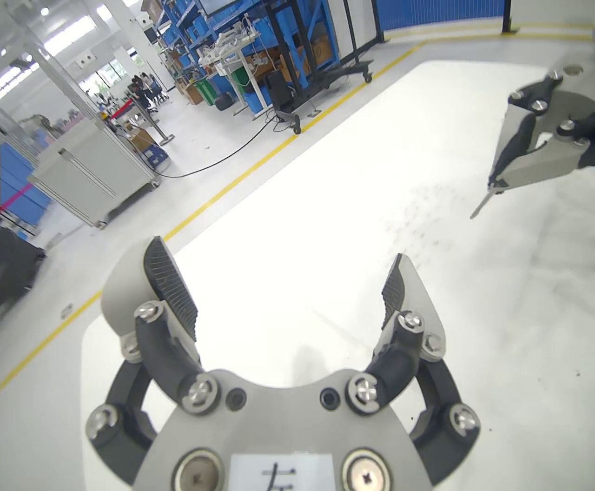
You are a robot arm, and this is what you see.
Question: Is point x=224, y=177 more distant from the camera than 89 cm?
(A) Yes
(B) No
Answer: A

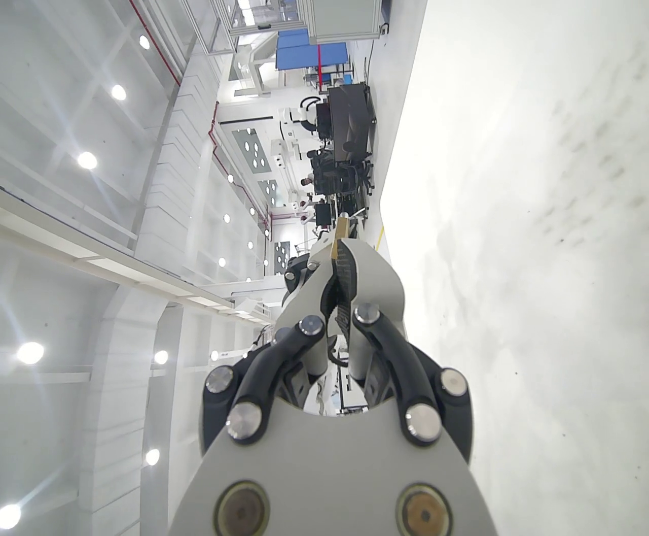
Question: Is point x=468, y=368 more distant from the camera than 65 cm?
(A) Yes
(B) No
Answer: B

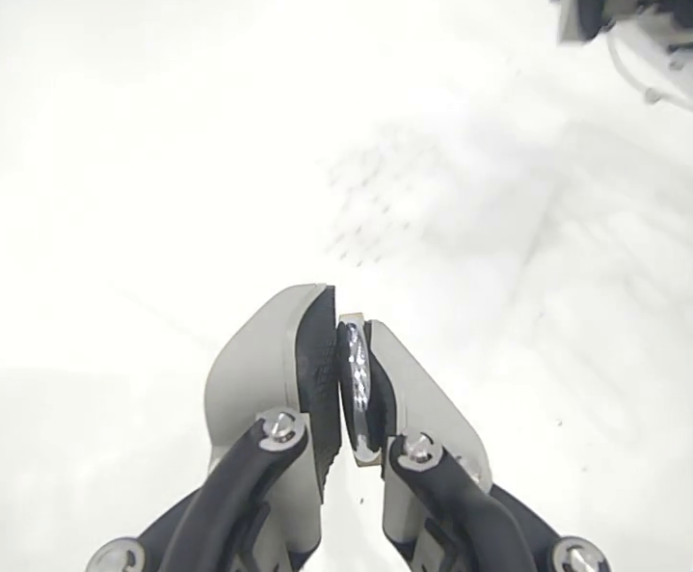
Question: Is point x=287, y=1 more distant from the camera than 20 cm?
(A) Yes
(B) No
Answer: A

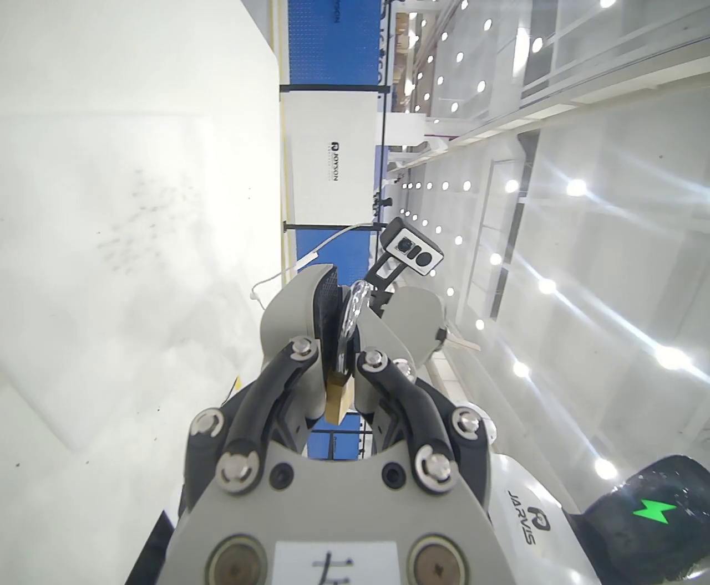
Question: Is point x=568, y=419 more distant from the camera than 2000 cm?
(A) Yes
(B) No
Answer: B

